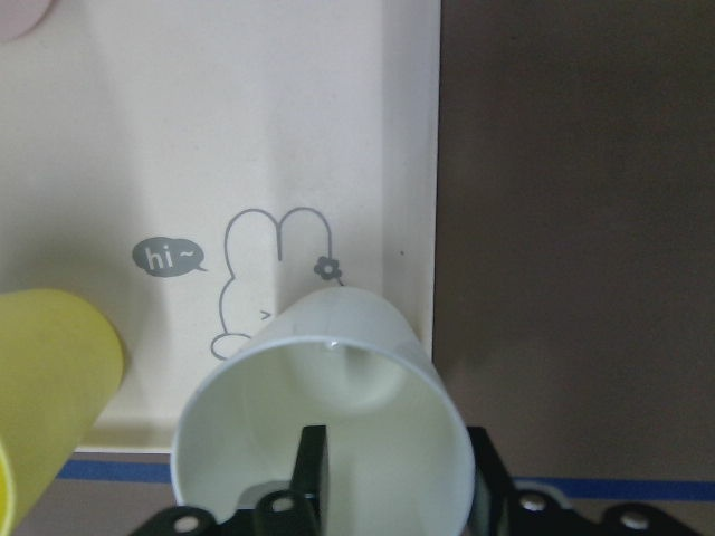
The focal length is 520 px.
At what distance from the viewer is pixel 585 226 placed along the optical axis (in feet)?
0.649

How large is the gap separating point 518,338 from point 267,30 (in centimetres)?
15.1

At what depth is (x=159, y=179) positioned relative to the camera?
0.650 feet

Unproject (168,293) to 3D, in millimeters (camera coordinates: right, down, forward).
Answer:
(-78, 9, 209)

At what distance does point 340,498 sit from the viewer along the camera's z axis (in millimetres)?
172

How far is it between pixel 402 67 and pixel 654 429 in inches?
7.08

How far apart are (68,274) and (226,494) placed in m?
0.116

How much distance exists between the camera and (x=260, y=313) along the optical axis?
210 millimetres

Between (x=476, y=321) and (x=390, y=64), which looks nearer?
(x=390, y=64)

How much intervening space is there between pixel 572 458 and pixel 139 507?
0.639 ft

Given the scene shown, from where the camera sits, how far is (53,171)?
7.81 inches

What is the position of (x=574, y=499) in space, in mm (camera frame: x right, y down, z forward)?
(94, 101, 228)

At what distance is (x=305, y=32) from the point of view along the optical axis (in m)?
0.183

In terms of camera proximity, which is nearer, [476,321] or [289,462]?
[289,462]

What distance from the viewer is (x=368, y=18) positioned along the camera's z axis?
181mm

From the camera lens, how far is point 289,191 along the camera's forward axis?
0.648 feet

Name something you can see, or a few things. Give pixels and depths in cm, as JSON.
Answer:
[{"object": "white cup", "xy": [335, 370], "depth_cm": 21.5}, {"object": "cream tray", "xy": [112, 168], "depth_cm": 19.8}]

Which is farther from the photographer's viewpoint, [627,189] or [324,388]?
[324,388]
